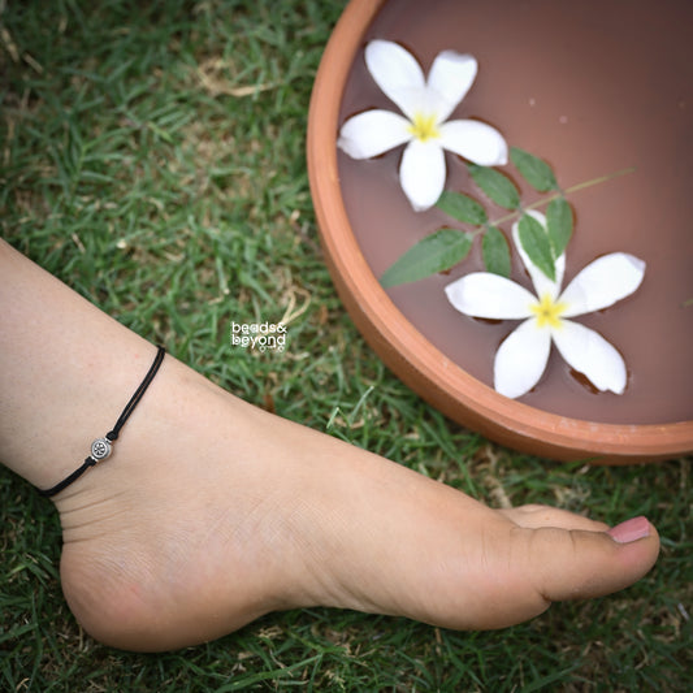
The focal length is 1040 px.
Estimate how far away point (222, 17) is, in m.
0.491
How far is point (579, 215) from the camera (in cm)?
43.8
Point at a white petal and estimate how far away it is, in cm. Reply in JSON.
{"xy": [489, 297], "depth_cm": 42.0}
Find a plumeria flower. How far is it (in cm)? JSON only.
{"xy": [551, 319], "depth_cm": 42.1}
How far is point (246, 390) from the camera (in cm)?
45.6
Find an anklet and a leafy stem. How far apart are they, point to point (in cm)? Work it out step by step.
Anklet: pixel (112, 434), depth ≈ 39.9 cm
Leafy stem: pixel (483, 225), depth ≈ 42.7 cm
Offset in the image plane ≈ 16.8 cm
Depth offset = 42.7 − 39.9 = 2.8 cm
Distance = √(offset in the image plane² + depth offset²) = √(16.8² + 2.8²) = 17.0 cm
